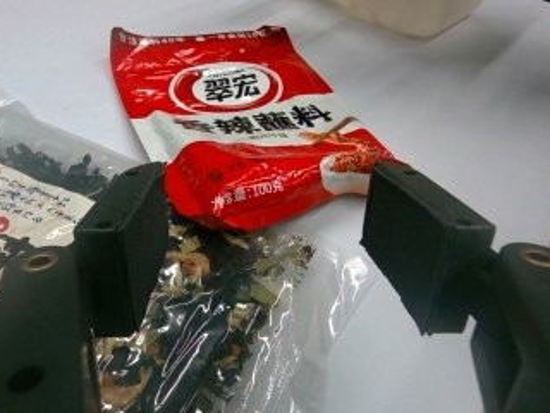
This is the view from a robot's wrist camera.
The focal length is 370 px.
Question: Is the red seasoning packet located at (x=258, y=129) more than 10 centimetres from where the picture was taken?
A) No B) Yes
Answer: B) Yes

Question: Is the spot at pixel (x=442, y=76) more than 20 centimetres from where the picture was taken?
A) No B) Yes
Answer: B) Yes

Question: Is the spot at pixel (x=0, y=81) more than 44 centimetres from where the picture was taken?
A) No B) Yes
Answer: A) No

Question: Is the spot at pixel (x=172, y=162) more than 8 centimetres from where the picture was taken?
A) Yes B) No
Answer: A) Yes

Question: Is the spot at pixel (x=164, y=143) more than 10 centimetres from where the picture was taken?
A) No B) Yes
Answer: B) Yes

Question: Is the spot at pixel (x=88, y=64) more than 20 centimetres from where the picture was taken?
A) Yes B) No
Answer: A) Yes

